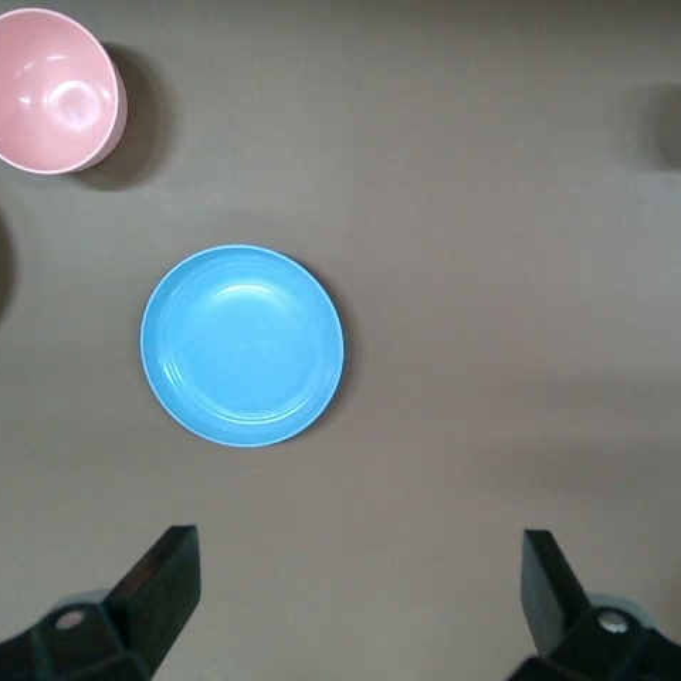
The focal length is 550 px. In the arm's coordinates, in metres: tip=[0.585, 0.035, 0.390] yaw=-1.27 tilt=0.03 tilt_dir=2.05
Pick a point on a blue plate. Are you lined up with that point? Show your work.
Blue plate: pixel (243, 346)
Going straight down, the gripper lands at: (398, 355)
Offset right in the picture ≈ -0.155 m
Offset up in the picture ≈ 0.009 m
Picture right, in the arm's axes = (cos(yaw), sin(yaw)) = (cos(-1.27), sin(-1.27)) = (0.296, -0.955)
Picture up, in the arm's axes = (-sin(yaw), cos(yaw)) = (0.955, 0.296)
Move = offset right × picture right + offset up × picture up = -0.155 × (0.296, -0.955) + 0.009 × (0.955, 0.296) = (-0.037, 0.151) m
Target = tip + move = (0.585, 0.035) + (-0.037, 0.151) = (0.548, 0.186) m
Distance to move = √((-0.037)² + 0.151²) = 0.155 m
Lined up (within 0.02 m)? 0.155 ≥ 0.02, so no
